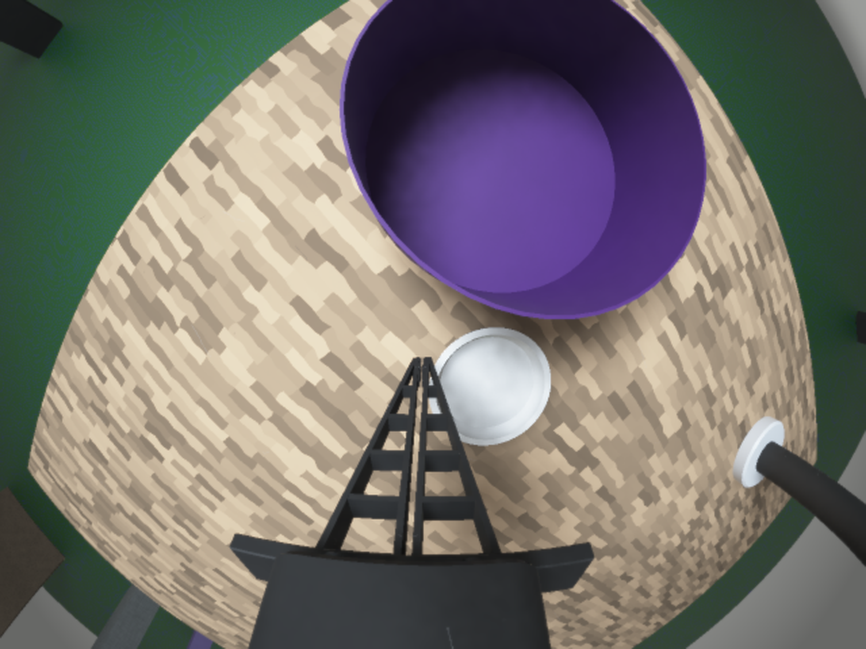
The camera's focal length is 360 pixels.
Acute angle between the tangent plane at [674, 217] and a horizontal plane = 90°
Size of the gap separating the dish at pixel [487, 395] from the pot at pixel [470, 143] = 1.9 cm
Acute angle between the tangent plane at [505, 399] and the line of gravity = 90°
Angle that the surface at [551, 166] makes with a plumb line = 90°
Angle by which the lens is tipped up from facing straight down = 12°
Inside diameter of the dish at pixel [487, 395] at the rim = 7.3 cm
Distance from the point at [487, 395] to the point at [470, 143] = 16.5 cm
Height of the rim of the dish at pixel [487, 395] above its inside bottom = 1.1 cm
